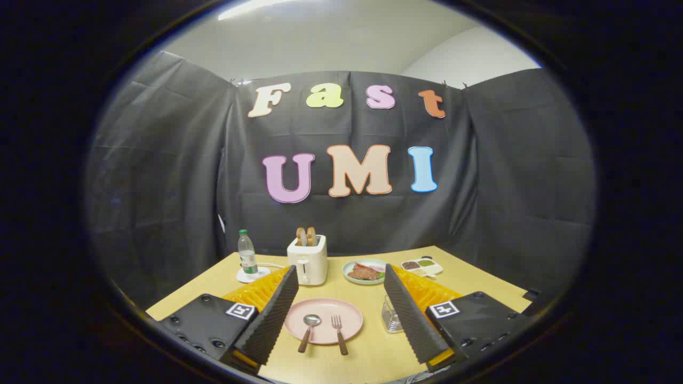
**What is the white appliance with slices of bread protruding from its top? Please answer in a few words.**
A toaster

**From point 263,172, how far is point 304,86? Report lengths in centimetres.**
72.1

**Which is nearer in depth, the plate at 324,310 or point 263,172?**
plate at 324,310

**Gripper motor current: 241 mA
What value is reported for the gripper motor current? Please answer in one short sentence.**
The gripper motor current is 241 mA.

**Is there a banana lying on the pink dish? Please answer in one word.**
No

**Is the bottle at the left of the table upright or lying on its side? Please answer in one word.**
Upright

